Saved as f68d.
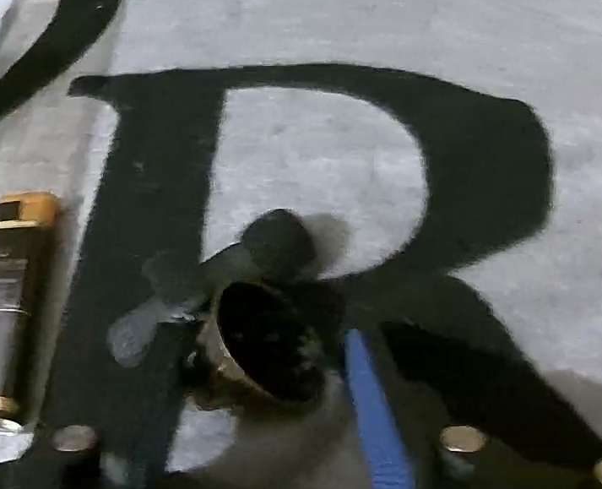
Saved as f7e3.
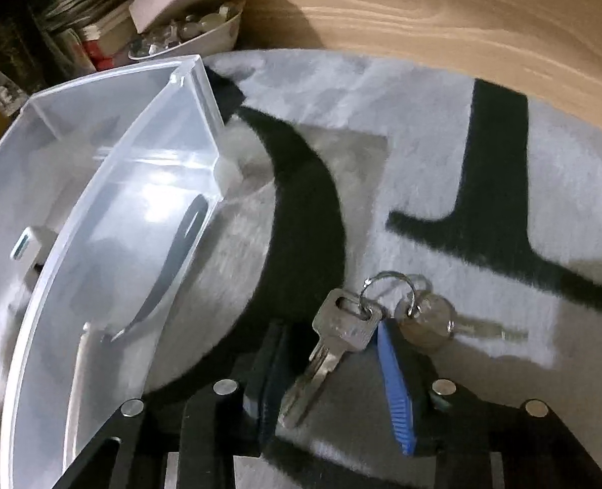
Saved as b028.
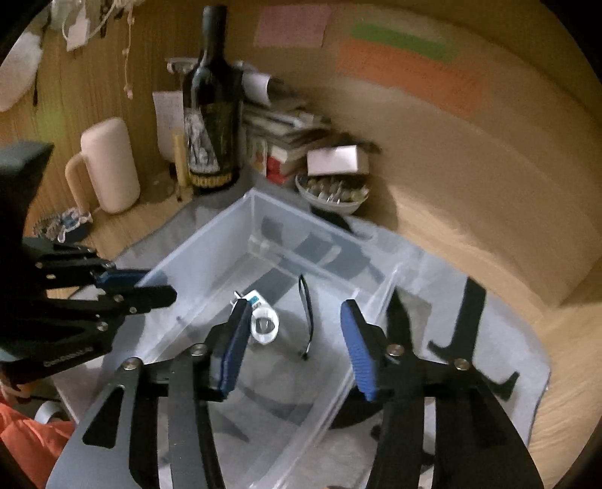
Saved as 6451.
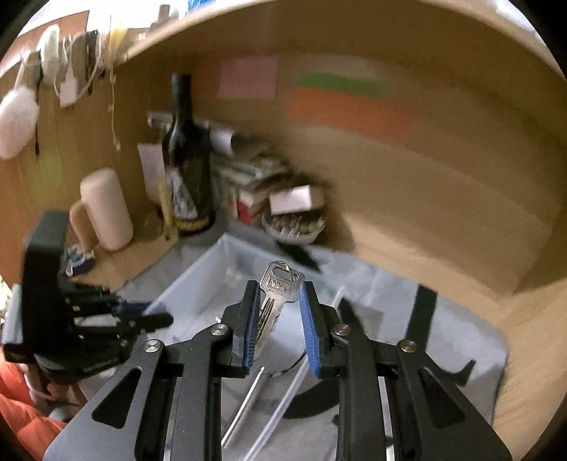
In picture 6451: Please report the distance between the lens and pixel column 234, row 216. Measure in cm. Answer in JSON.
{"result_cm": 38.3}
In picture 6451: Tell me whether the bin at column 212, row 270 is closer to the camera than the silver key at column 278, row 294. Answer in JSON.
{"result": false}
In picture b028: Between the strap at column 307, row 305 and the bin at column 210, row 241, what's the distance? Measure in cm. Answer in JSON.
{"result_cm": 11.4}
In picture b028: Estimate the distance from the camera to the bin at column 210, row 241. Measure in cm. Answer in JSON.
{"result_cm": 20.2}
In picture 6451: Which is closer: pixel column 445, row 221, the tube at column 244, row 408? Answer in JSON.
{"result": "tube at column 244, row 408"}
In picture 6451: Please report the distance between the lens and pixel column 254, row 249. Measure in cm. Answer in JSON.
{"result_cm": 26.4}
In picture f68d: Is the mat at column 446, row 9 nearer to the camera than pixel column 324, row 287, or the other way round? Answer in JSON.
{"result": "pixel column 324, row 287"}
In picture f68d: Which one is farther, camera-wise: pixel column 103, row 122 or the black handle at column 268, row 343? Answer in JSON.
{"result": "pixel column 103, row 122"}
